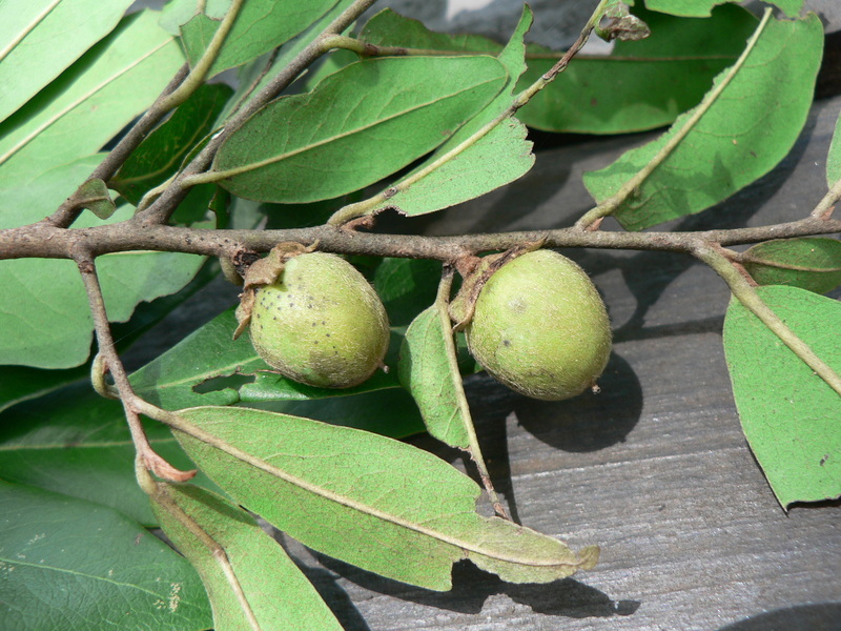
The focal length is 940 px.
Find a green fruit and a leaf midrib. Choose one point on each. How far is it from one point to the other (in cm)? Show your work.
Green fruit: pixel (540, 327), depth ≈ 16.4 cm
Leaf midrib: pixel (359, 504), depth ≈ 16.4 cm
Gap in the image plane ≈ 4.4 cm
Depth gap = 16.4 − 16.4 = 0.0 cm
Total distance = √(gap in the image plane² + depth gap²) = √(4.4² + 0.0²) = 4.4 cm
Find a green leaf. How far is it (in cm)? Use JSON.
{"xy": [369, 500], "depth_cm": 16.4}
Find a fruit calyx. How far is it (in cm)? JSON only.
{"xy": [265, 278], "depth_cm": 16.7}
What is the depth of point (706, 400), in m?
0.189
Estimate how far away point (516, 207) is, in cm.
22.7
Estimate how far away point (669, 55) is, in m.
0.217
